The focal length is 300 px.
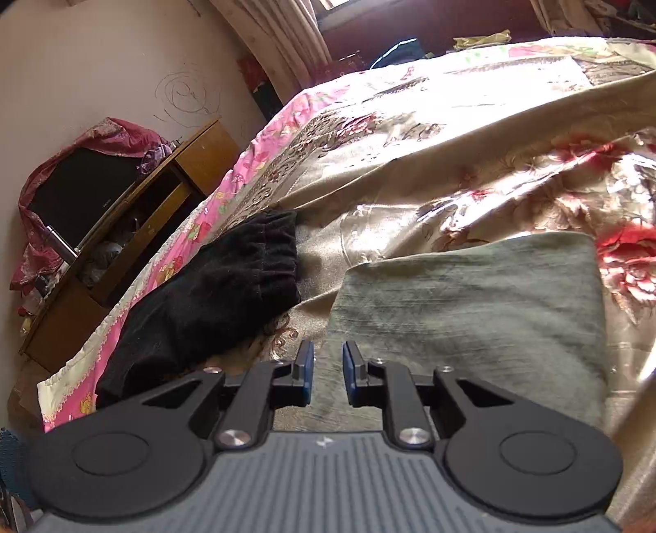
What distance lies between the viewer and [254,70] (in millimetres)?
1918

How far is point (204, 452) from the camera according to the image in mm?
50

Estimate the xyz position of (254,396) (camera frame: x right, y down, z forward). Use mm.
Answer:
(-18, 31, 72)

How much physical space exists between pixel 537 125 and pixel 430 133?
0.170 metres

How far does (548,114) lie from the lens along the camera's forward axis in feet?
0.862

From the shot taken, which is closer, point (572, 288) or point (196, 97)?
point (572, 288)

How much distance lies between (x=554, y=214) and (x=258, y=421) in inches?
11.13

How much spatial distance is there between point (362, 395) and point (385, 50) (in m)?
2.051

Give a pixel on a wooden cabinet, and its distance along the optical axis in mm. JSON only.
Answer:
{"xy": [135, 229], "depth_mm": 1090}

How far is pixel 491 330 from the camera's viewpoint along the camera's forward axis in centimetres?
15.4

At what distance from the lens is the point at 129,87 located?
1.307 meters

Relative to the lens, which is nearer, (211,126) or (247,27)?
(211,126)

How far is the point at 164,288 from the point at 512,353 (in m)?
0.501

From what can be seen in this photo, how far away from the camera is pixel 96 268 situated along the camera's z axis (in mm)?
931

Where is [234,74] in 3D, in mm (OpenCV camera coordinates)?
(-697, -1533, 1927)

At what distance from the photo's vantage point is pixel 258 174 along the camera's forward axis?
684 mm

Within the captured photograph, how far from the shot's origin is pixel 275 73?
6.003ft
